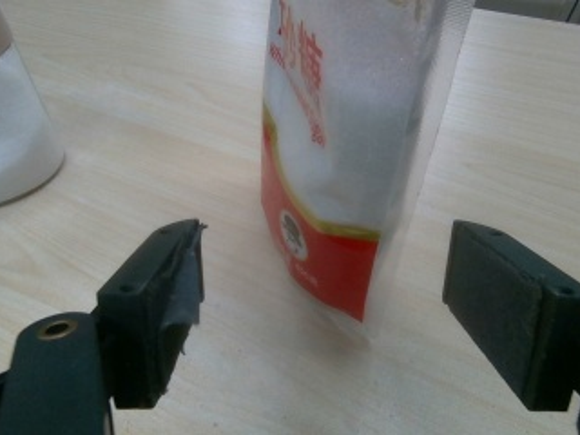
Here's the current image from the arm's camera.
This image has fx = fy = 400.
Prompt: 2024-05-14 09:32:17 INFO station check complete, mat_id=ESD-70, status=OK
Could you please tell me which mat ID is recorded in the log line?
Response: The mat ID recorded is ESD-70.

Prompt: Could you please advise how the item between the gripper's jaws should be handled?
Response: Close the jaws gently around the sides of the bag so that it doesn't tear or spill.

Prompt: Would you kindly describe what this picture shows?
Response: A red and white plastic bag stands on a light wood-grain table between two black gripper jaws, with part of a white object at the left edge.

Prompt: Please report the distance between the lens and the pouch located at (347, 136). Measure in mm.
Response: It's about 108mm away.

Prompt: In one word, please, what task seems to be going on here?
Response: Grasping

